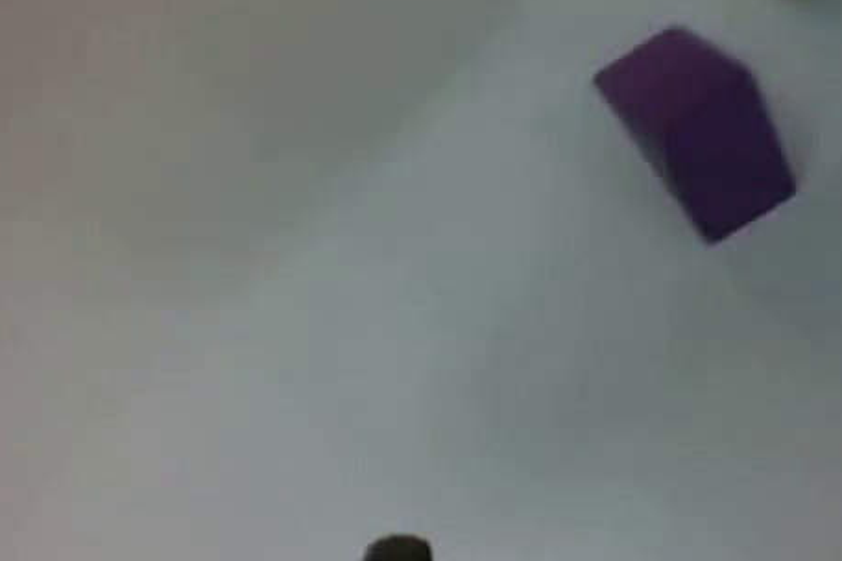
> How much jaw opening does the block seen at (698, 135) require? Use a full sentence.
The width across the block seen at (698, 135) works out to 3.2 centimetres.
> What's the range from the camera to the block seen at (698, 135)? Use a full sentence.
The block seen at (698, 135) has a depth from the camera of 28.7 centimetres.
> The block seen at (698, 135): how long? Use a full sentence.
Based on the photo, the length of the block seen at (698, 135) is estimated at 5.8 centimetres.
